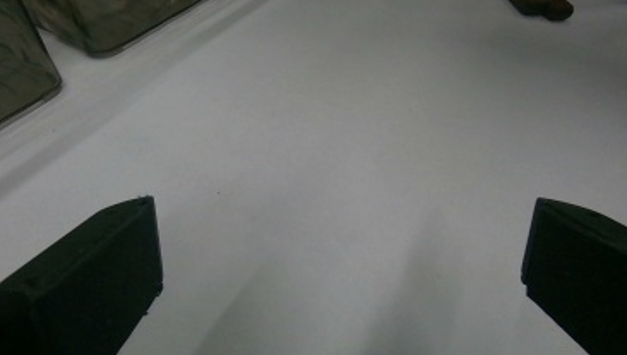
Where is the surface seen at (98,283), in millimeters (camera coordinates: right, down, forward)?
(-40, 20, 67)

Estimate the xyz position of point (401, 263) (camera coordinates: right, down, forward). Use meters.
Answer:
(0.033, 0.032, 0.139)

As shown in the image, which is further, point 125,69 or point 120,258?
point 125,69

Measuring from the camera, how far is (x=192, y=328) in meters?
0.116

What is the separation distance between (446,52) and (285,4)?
108mm

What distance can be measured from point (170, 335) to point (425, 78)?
181mm

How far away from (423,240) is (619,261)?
0.086 meters

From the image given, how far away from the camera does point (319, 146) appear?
0.171 meters

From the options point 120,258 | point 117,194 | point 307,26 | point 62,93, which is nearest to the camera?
point 120,258

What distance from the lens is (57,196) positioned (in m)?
0.140

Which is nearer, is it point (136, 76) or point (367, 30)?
point (136, 76)

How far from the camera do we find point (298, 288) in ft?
0.421

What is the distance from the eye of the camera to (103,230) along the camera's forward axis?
7.2cm

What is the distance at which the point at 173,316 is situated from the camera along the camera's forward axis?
4.63 inches

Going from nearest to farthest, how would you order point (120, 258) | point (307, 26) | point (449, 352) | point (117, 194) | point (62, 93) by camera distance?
point (120, 258), point (449, 352), point (117, 194), point (62, 93), point (307, 26)

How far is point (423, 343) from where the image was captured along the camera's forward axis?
0.121 metres

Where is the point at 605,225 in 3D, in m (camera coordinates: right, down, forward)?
(0.053, 0.009, 0.068)

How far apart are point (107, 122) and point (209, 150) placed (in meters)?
0.050

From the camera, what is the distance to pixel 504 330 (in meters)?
0.127

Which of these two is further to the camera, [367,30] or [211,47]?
[367,30]

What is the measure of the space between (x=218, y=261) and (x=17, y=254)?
6.8cm

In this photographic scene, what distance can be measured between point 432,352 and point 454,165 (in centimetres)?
8.6

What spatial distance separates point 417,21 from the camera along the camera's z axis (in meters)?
0.252
